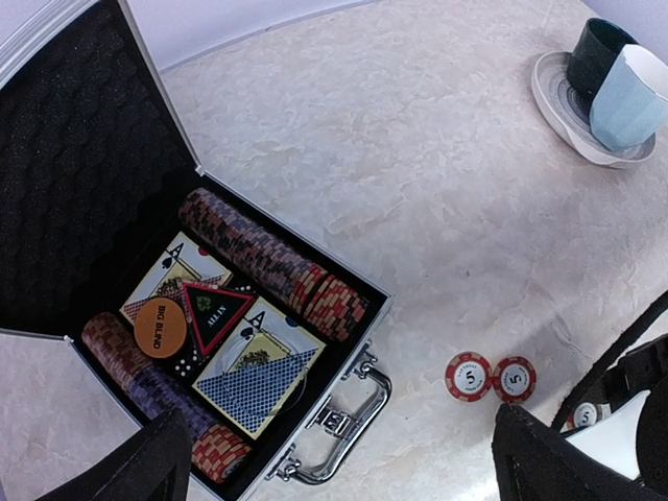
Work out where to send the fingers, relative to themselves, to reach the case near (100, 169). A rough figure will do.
left: 6 inches; up: 2 inches; forward: 6 inches
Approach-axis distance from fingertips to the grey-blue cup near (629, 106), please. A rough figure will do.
approximately 9 inches
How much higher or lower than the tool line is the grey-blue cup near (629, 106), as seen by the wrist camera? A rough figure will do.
up: 4 inches
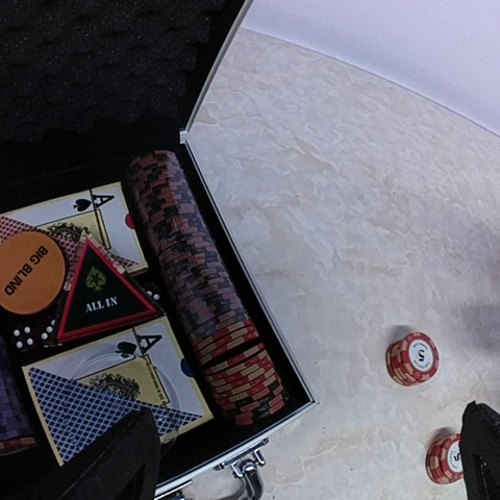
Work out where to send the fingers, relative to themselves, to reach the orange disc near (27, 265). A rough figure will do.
left: 6 inches; up: 0 inches; forward: 3 inches
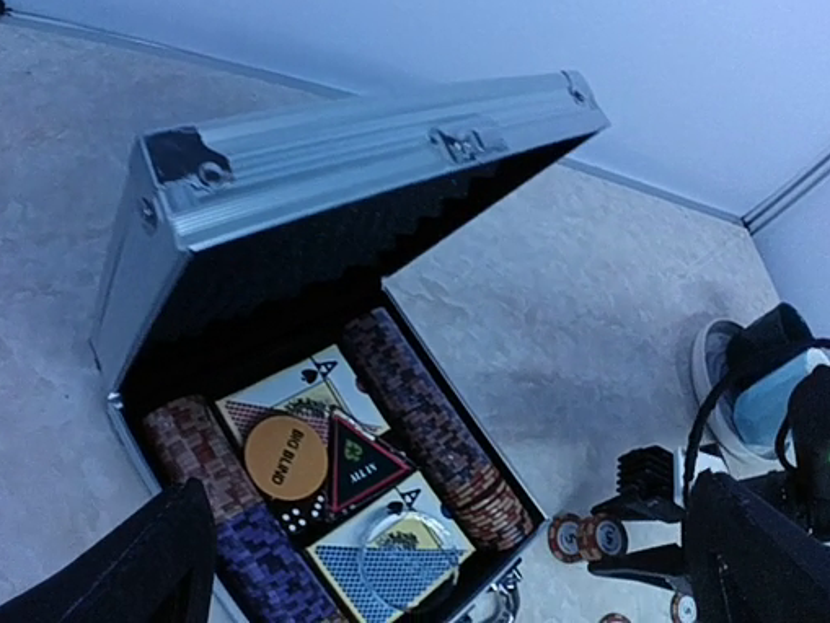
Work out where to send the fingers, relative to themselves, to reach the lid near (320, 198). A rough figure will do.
left: 1 inch; up: 1 inch; forward: 3 inches
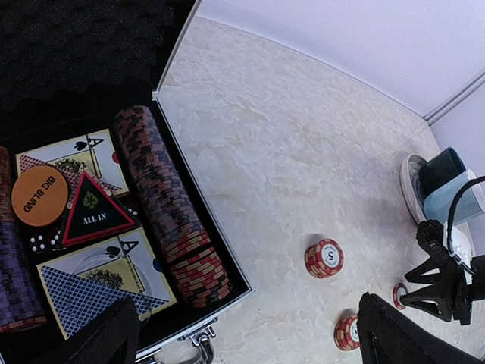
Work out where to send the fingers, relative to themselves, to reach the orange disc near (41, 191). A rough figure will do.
left: 6 inches; up: 0 inches; forward: 3 inches
